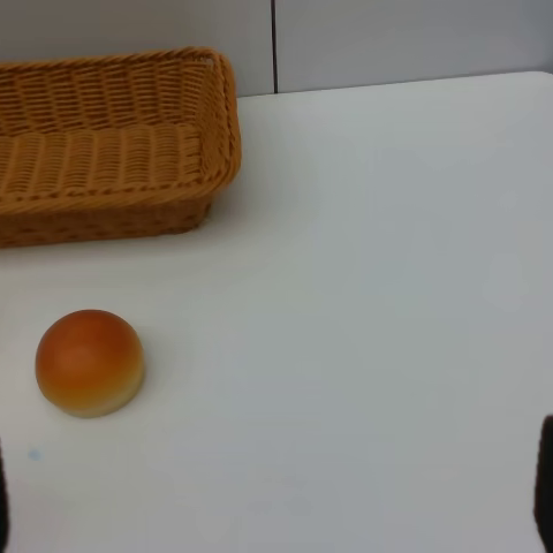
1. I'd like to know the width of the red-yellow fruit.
6.4 centimetres
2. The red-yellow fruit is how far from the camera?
40.5 centimetres
